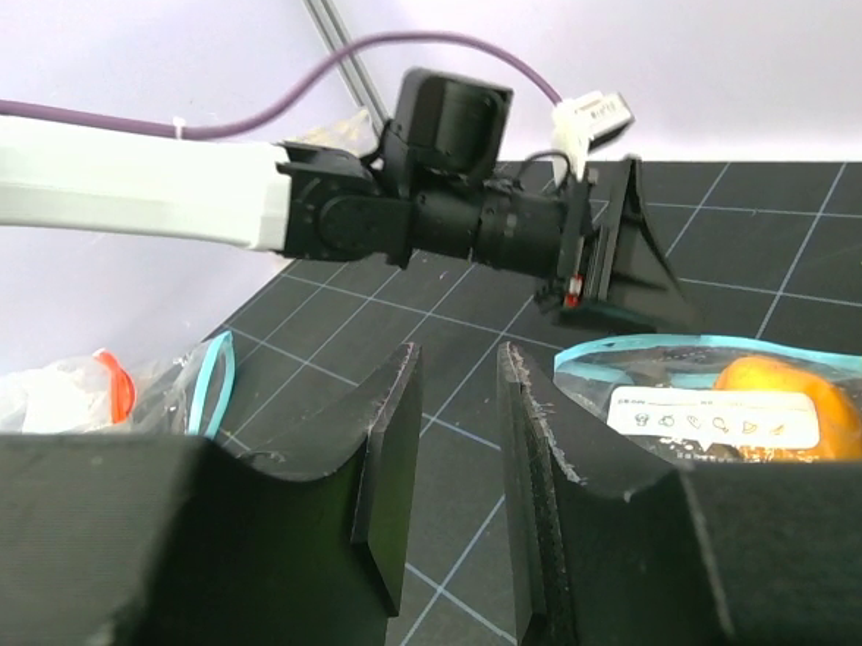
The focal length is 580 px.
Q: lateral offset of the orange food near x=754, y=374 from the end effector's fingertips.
171 millimeters to the right.
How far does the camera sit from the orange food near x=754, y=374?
337 millimeters.
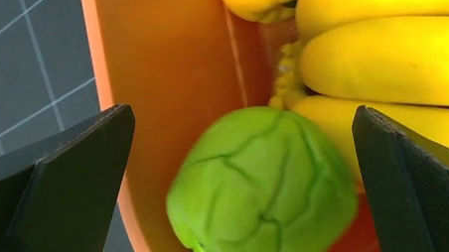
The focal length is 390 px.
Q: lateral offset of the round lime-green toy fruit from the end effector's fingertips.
7 millimeters to the right.
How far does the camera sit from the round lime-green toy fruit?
131 millimeters.
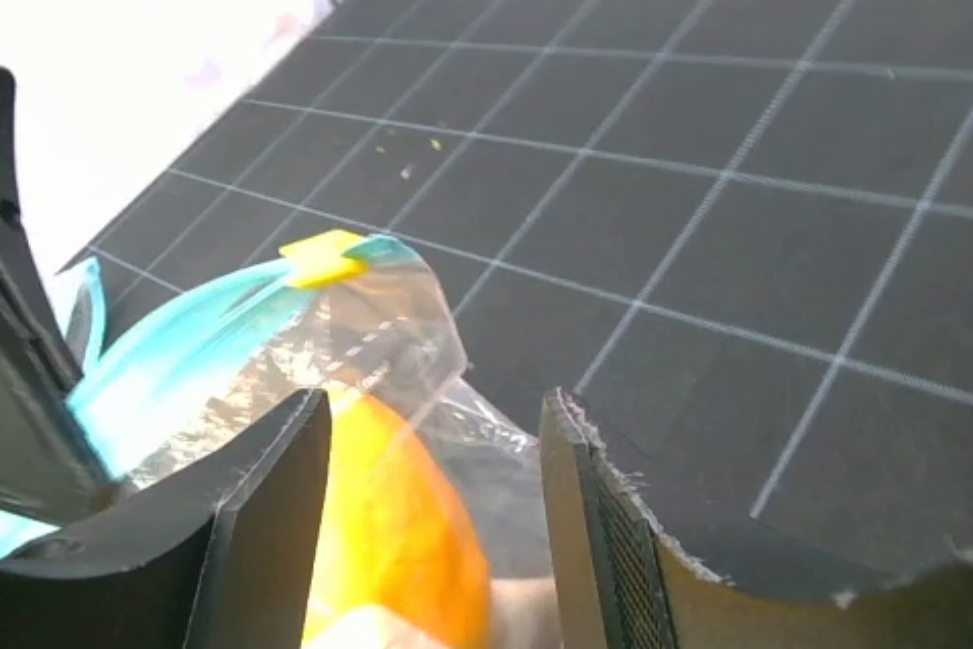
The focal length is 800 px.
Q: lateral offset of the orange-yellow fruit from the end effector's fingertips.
7 millimeters to the left.
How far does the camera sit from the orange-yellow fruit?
172 millimeters.
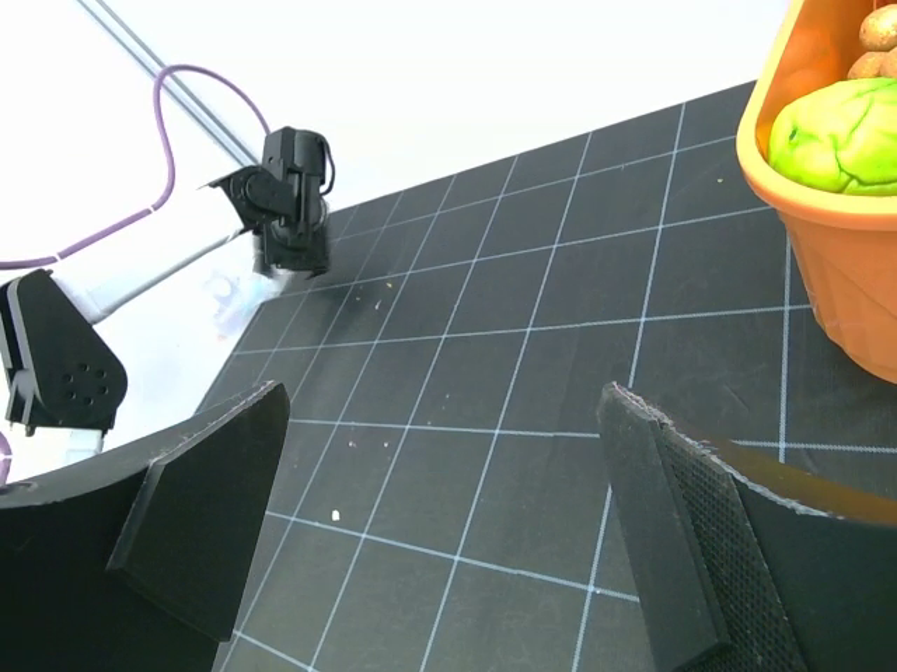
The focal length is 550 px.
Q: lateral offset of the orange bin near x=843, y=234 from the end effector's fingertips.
171 millimeters to the right.
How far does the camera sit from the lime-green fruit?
237 millimeters.
